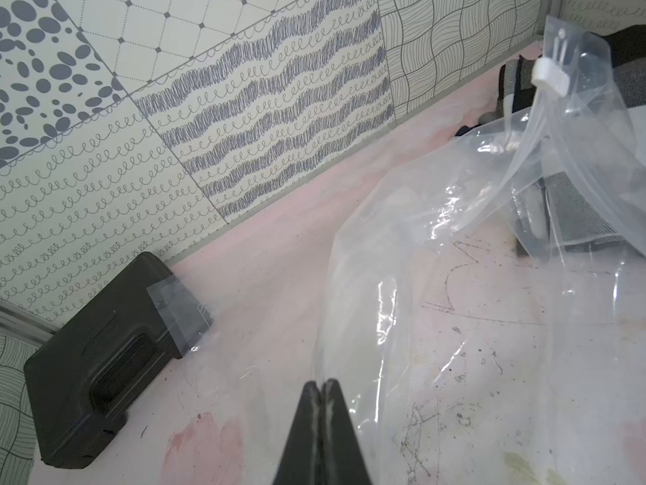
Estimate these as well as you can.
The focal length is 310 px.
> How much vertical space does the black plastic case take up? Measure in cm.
6.9 centimetres
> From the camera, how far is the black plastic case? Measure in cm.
41.4 centimetres
